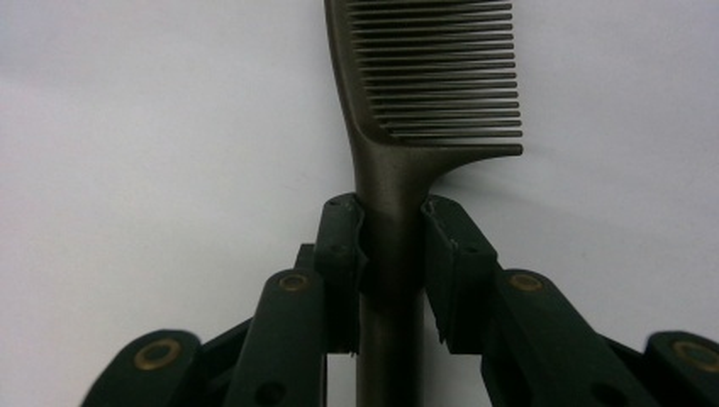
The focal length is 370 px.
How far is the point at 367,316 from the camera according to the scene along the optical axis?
83 mm

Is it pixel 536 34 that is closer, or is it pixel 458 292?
pixel 458 292

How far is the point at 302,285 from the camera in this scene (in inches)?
2.50

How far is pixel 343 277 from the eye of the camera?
6.7 cm

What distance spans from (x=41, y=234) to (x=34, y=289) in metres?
0.02

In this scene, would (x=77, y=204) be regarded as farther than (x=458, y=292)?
Yes

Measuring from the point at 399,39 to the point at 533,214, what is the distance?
70mm

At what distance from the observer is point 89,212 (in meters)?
0.13

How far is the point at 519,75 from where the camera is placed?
117 millimetres

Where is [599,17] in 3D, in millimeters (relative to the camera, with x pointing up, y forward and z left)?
(59, 116, -76)

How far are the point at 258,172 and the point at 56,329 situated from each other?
3.52 inches

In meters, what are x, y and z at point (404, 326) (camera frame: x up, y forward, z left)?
(-0.027, 0.082, -0.010)

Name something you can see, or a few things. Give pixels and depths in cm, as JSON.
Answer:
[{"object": "dark comb", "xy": [429, 80], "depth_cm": 8.3}]

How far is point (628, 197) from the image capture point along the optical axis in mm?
114

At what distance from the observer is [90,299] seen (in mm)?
126

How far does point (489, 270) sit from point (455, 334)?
0.57 inches

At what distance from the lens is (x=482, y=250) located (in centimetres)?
6.6
